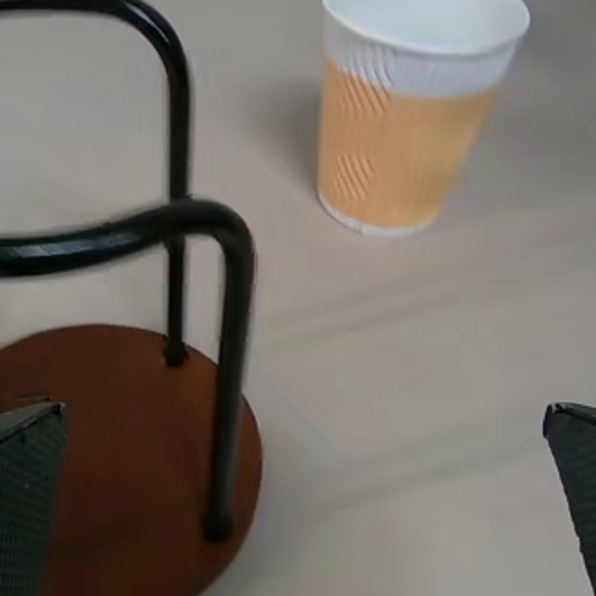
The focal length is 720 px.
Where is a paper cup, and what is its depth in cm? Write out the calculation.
Location: (386, 68)
Edge pixels: (322, 96), (490, 99)
Span in pixels = √((490 − 322)² + (99 − 96)²) = 168 px
Physical span ≈ 6.1 cm
Depth = focal length × physical span / span in pixels = 720 × 6.1 / 168 = 26.1 cm
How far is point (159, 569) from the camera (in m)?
0.197
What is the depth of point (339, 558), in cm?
21.1
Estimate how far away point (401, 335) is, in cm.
26.9
